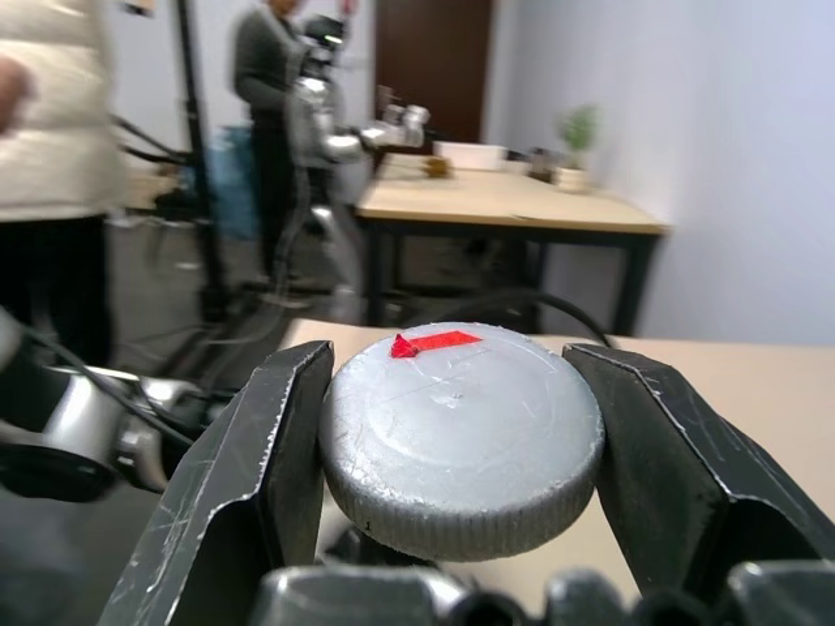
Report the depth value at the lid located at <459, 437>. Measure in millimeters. Close to 81 millimeters.
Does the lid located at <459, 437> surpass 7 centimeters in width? No
